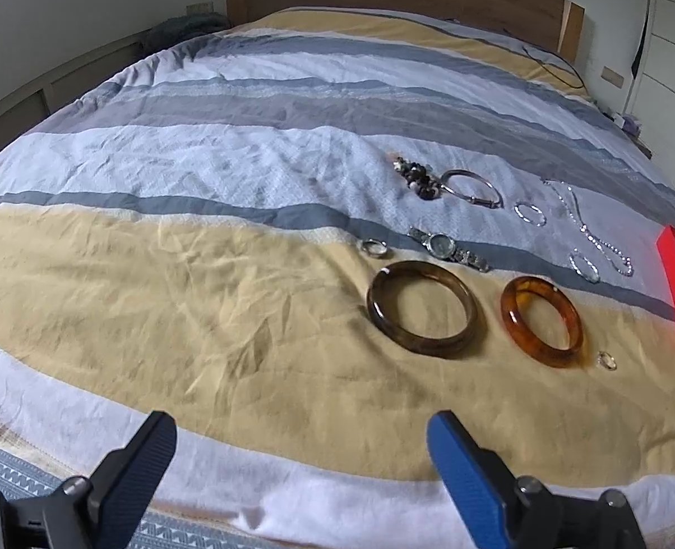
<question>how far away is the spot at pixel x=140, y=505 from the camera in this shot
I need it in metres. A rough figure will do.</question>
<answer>Estimated at 0.06 m.</answer>
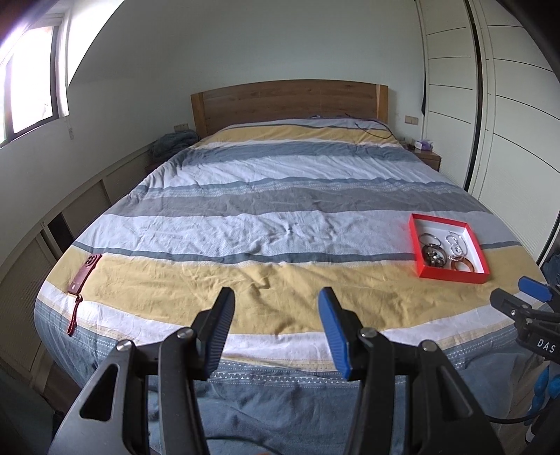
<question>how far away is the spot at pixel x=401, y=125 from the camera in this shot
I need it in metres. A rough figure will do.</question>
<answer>Estimated at 1.73 m.</answer>
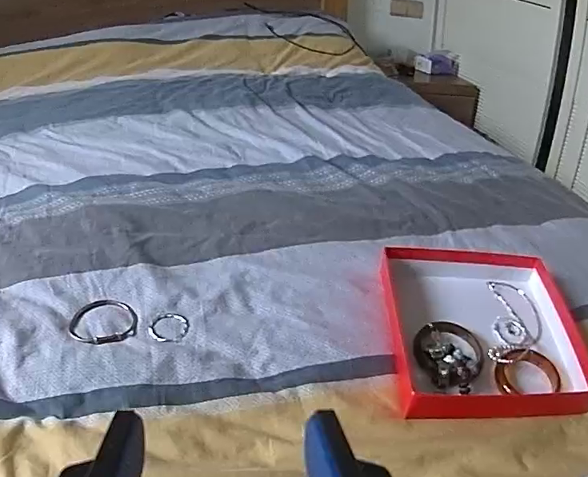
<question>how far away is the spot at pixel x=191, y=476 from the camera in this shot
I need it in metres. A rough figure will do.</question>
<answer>Estimated at 0.33 m.</answer>
